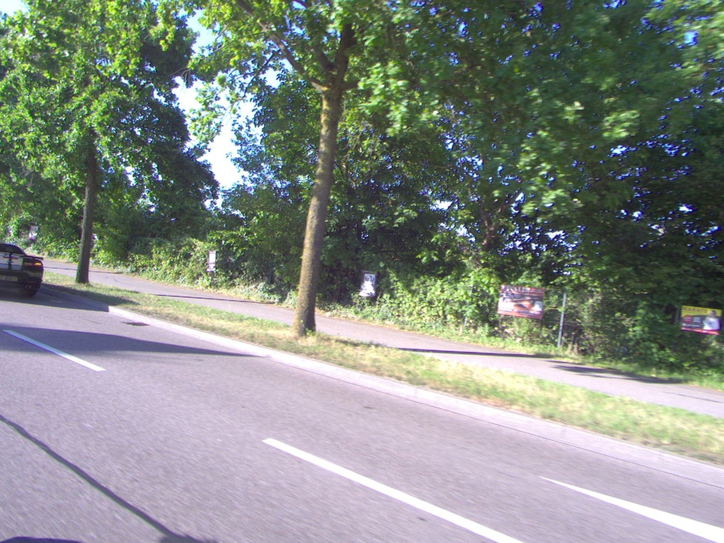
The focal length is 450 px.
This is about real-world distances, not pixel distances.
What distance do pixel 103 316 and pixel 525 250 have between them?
1418cm

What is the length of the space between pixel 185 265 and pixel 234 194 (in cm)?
698

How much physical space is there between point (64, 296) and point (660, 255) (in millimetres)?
16641

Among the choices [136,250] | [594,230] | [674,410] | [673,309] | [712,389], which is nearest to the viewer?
[674,410]

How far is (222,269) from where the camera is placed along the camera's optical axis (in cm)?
1865

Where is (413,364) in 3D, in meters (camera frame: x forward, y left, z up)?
(8.45, -0.97, -1.71)

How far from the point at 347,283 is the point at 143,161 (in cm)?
772

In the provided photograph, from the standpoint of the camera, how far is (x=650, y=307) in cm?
1201

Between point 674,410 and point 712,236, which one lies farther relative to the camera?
point 712,236

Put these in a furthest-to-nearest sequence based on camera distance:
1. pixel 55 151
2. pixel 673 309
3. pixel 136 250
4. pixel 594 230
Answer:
1. pixel 136 250
2. pixel 55 151
3. pixel 673 309
4. pixel 594 230

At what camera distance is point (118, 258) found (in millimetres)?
22925

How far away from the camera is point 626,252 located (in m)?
12.0

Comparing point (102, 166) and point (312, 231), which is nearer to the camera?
point (312, 231)

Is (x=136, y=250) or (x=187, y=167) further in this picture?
(x=136, y=250)

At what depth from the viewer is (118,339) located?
7971 millimetres

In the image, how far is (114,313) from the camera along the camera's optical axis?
10999 mm

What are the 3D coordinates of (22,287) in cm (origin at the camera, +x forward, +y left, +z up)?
(1062, 810, -36)

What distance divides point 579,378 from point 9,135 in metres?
19.2

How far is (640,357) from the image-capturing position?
459 inches

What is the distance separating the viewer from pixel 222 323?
1058cm

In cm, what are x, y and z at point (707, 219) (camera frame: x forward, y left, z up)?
(1208, -929, 134)

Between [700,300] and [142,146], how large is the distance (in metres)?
16.0

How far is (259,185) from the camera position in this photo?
1620 centimetres
